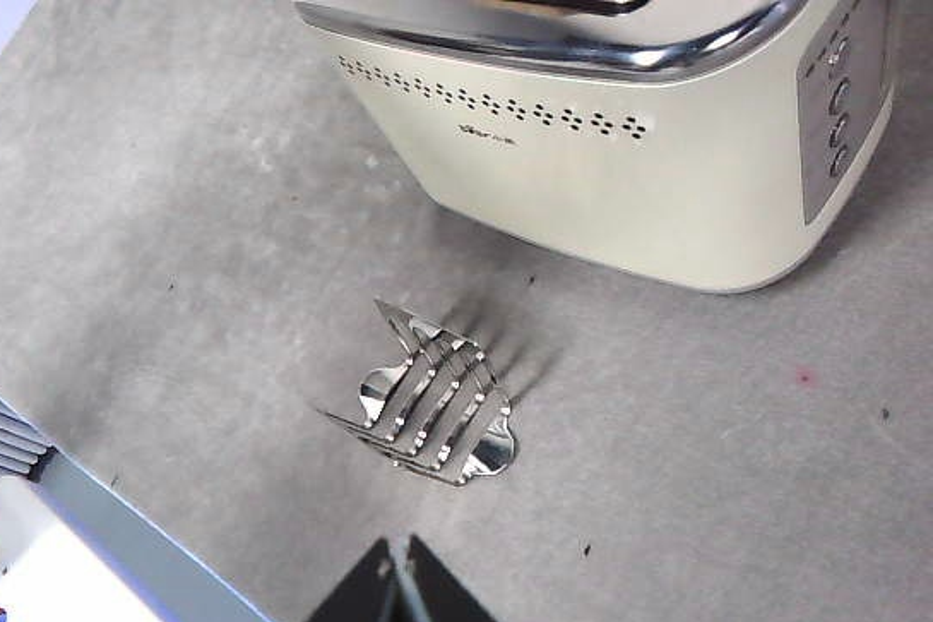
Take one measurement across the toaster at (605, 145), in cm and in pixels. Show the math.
Physical span: about 23.9 cm
Opposite edges: (392, 145), (875, 145)
Span in the image = 875 - 392 = 483 px
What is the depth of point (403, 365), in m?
0.484
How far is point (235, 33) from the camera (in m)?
0.699
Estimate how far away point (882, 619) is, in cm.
32.6
